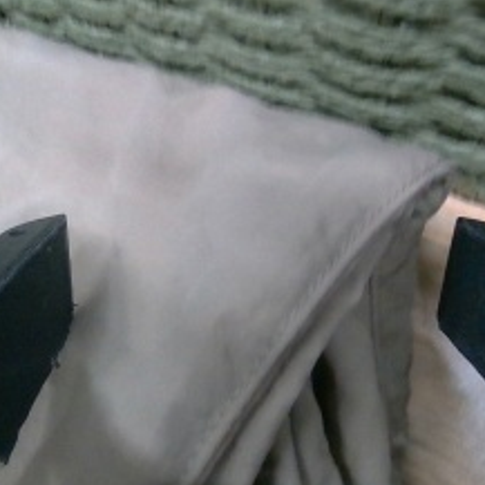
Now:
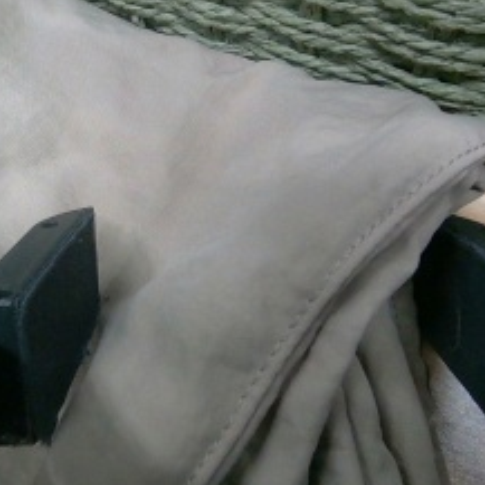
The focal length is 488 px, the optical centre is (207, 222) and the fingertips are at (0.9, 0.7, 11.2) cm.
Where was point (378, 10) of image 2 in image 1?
[314, 42]
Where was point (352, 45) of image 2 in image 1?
[296, 73]
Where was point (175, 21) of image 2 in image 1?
[135, 55]
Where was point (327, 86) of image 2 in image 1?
[276, 115]
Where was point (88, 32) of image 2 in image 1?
[51, 68]
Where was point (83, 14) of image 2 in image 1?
[47, 52]
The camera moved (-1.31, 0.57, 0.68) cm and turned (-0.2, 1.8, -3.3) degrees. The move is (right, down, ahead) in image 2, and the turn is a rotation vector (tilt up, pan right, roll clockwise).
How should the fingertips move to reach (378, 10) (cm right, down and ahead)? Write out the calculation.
Same point in image 1: (314, 42)
Lens distortion: small
Without the rotation = (314, 42) rotated by (0.2, -1.8, 3.3) degrees = (308, 47)
Shift in x = 308 - 378 = -70 px
Pixels from centre = 308 - 207 = 101 px
Depth = (focal length * move right - pixels from centre * move ahead) / shift = (488 * (-1.31) - 101 * 0.68) / (-70) = (-639.28 - 68.68) / (-70) = -707.96 / (-70) = 10.1 cm
Right of the camera = (x - centre x) * depth / focal length = (378 - 207) * 10.1 / 488 = 3.5 cm
Down from the camera = (y - centre y) * depth / focal length = (10 - 222) * 10.1 / 488 = -4.4 cm
From the fingertips = (right, down, depth) - fingertips = (3.5, -4.4, 10.1) - (0.9, 0.7, 11.2) = (2.6, -5.1, -1.1) cm
Between the fingers? no
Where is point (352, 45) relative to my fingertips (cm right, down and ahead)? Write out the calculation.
Same point in image 1: (296, 73)
Lens distortion: small
Without the rotation = (296, 73) rotated by (0.2, -1.8, 3.3) degrees = (289, 77)
Shift in x = 289 - 352 = -63 px
Pixels from centre = 289 - 207 = 82 px
Depth = (focal length * move right - pixels from centre * move ahead) / shift = (488 * (-1.31) - 82 * 0.68) / (-63) = (-639.28 - 55.76) / (-63) = -695.04 / (-63) = 11.0 cm
Right of the camera = (x - centre x) * depth / focal length = (352 - 207) * 11.0 / 488 = 3.3 cm
Down from the camera = (y - centre y) * depth / focal length = (45 - 222) * 11.0 / 488 = -4.0 cm
From the fingertips = (right, down, depth) - fingertips = (3.3, -4.0, 11.0) - (0.9, 0.7, 11.2) = (2.4, -4.7, -0.2) cm
Between the fingers? no
